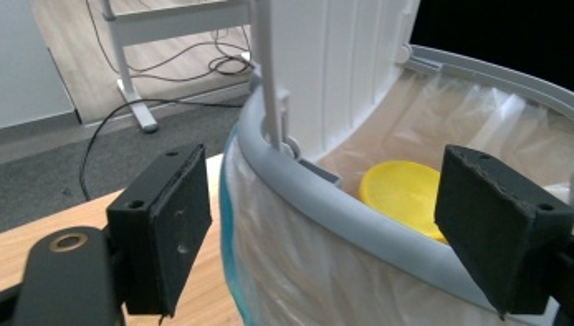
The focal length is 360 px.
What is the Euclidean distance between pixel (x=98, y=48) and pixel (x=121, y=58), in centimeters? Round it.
66 centimeters
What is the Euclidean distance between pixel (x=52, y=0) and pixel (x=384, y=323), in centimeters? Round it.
344 centimeters
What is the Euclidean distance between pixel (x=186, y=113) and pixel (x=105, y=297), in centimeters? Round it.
176 centimeters
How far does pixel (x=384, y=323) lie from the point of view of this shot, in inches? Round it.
6 inches
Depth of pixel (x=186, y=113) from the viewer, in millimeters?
1739 millimeters
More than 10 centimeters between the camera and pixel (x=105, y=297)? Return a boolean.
false
